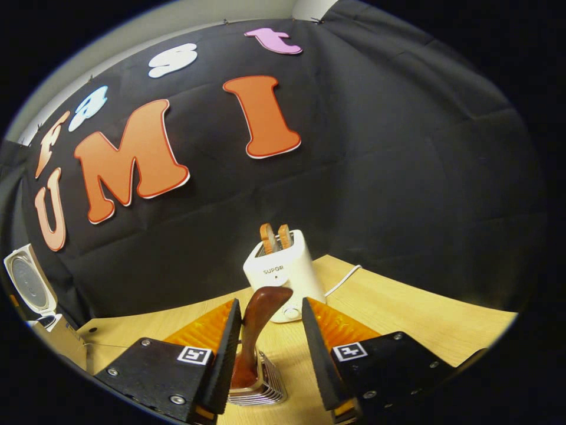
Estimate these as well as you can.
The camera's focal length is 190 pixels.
* **the wooden spoon at (x=255, y=330) depth (from camera):** 0.123 meters
* **depth at the spot at pixel (x=316, y=77):** 0.504 meters
* **depth at the spot at pixel (x=266, y=284):** 0.297 meters
* **closest to lens, the spot at pixel (x=201, y=144) or the spot at pixel (x=398, y=301):** The spot at pixel (x=398, y=301)
* **camera range to the spot at pixel (x=252, y=340):** 0.124 meters
* **farther of the spot at pixel (x=270, y=310) and the spot at pixel (x=239, y=80):** The spot at pixel (x=239, y=80)
* **d(the spot at pixel (x=316, y=77), the wooden spoon at (x=255, y=330)):** 0.772 meters
